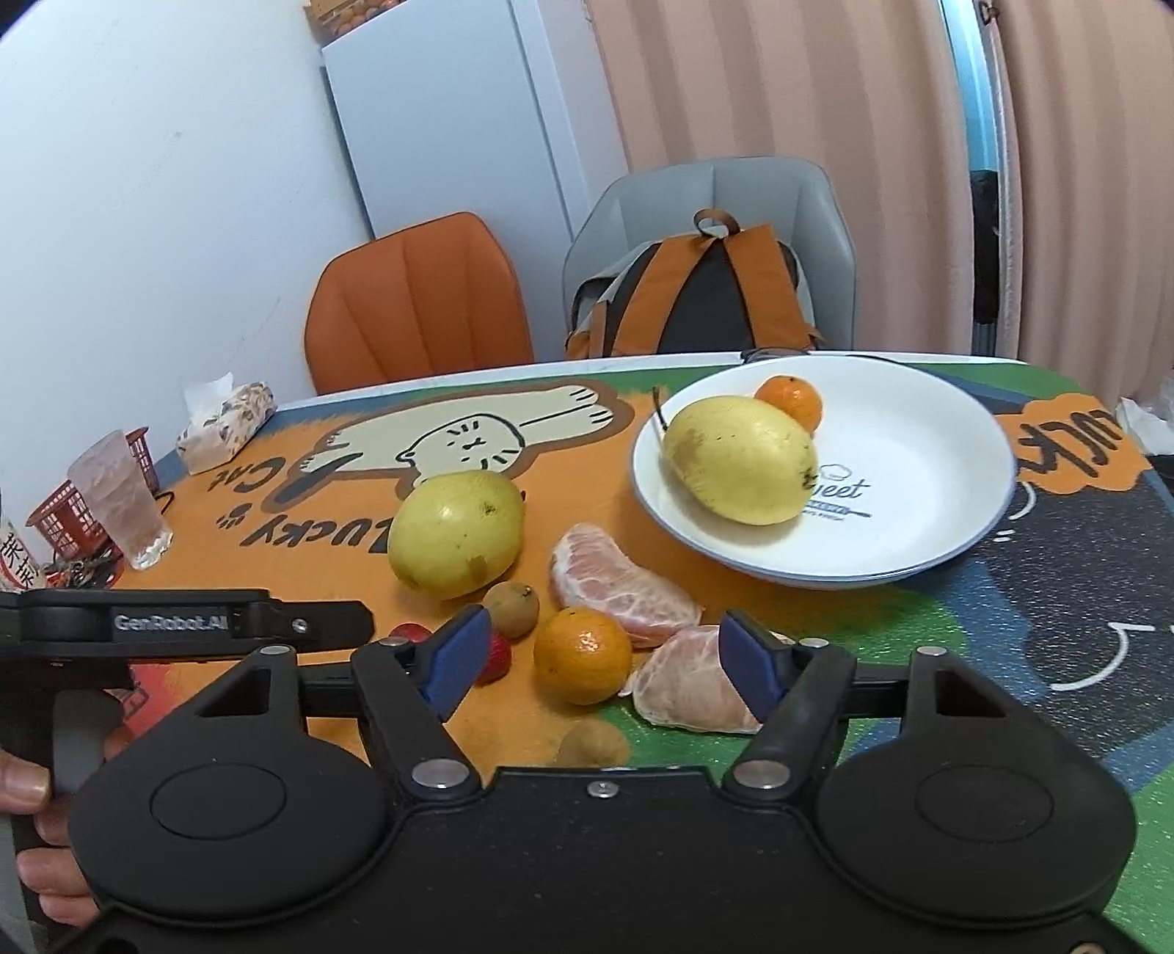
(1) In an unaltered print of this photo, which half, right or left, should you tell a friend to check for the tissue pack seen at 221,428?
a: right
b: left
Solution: b
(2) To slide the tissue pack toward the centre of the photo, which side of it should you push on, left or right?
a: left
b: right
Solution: a
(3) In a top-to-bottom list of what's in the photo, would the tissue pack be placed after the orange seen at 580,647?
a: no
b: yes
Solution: a
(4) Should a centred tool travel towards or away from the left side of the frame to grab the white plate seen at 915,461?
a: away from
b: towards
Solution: a
